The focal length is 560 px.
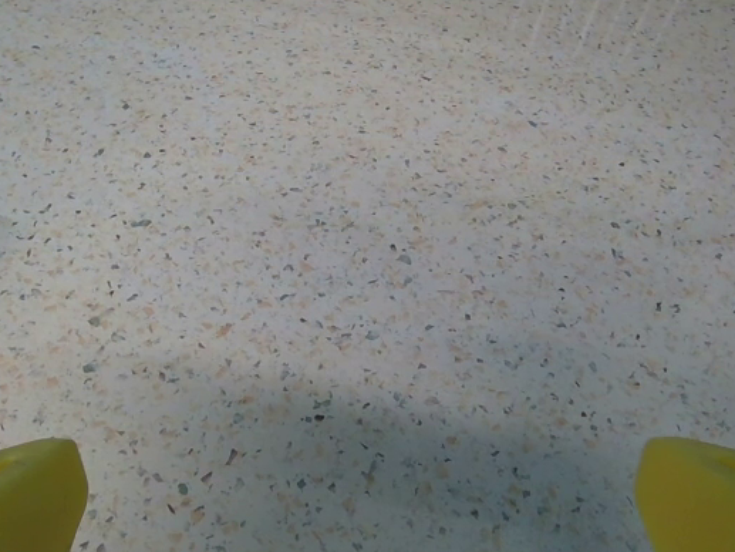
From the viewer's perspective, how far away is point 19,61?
0.263 meters

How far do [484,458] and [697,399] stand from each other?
0.077 m

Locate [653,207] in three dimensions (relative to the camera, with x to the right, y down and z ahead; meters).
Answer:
(0.121, -0.029, 0.239)

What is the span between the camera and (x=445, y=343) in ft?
0.626

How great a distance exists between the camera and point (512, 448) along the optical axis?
171 millimetres

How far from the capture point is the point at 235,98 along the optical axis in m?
0.260

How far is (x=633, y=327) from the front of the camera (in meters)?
0.201

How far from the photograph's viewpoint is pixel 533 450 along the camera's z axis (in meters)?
0.171

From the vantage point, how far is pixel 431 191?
233 millimetres

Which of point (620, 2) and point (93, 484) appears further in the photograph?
point (620, 2)

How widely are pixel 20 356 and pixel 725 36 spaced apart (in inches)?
15.66

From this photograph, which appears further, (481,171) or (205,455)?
(481,171)

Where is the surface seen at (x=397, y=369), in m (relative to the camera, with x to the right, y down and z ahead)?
(0.010, 0.030, 0.184)

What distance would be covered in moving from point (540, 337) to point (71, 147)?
0.205m

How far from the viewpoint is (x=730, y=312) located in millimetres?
209

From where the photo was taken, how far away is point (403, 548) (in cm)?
15.2

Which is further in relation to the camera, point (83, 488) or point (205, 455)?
point (205, 455)

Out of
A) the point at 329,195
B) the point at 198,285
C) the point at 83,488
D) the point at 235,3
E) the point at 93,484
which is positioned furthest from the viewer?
the point at 235,3

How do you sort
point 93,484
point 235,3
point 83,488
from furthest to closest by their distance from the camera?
point 235,3
point 93,484
point 83,488

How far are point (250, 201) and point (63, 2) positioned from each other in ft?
0.623

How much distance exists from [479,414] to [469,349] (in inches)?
0.91

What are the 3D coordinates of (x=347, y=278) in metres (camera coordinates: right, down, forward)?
(-0.007, 0.001, 0.203)

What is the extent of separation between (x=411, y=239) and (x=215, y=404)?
0.095 meters
